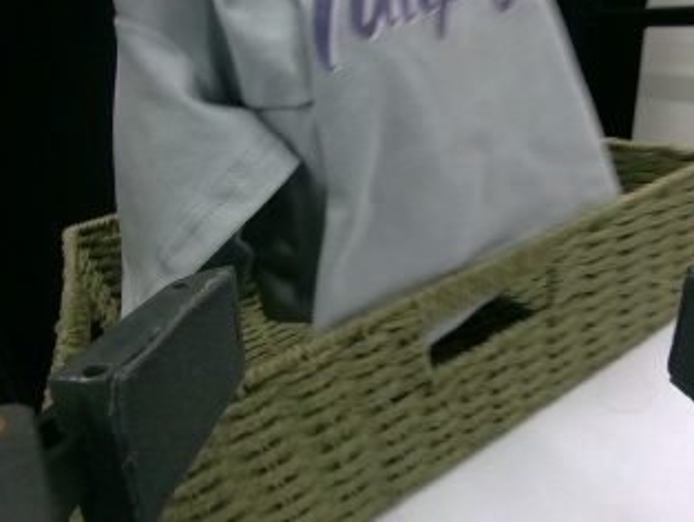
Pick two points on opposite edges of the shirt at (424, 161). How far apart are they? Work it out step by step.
True size ≈ 23.3 cm
Edge pixels: (116, 161), (611, 161)
Apparent size = 611 - 116 = 495 px
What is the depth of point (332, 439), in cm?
21.0
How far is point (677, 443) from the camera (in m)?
0.259
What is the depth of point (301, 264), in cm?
22.3
